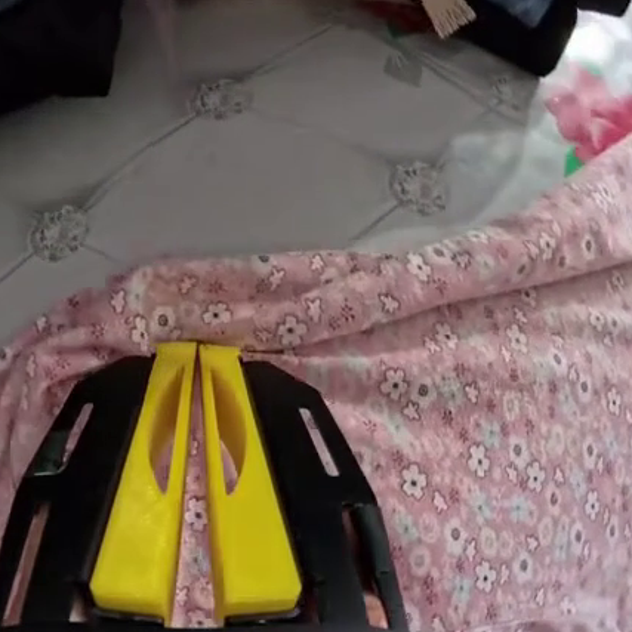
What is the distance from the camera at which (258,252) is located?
0.22 m

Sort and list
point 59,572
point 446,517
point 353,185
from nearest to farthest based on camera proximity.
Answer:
point 59,572
point 446,517
point 353,185

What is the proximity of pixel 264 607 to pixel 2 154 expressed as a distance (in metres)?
0.29

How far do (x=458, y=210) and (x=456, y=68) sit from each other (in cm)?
12.3

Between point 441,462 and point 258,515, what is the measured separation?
0.14 m

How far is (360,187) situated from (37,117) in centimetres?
21.6

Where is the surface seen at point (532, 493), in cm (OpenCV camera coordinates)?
(11.8, 8.8, 19.7)

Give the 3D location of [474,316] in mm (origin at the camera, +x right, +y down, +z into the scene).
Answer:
(81, -1, 210)

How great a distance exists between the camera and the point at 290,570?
63 millimetres

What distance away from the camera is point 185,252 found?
0.21 meters

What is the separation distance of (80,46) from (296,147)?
12.9cm

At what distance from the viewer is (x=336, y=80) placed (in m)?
0.25

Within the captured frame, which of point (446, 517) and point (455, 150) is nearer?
point (446, 517)

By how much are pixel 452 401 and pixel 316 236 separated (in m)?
0.11

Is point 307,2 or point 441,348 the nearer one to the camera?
point 441,348

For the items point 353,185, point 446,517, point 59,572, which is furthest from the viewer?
point 353,185

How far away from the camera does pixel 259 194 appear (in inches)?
8.74

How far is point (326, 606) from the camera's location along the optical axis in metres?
0.06

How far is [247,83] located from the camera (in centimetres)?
24.3

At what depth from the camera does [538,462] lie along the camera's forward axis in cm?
20.1

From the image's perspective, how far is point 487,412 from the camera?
0.20 metres

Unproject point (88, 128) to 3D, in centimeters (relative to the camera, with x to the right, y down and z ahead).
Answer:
(-13.7, -12.3, 22.1)

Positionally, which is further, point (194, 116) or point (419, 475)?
point (194, 116)
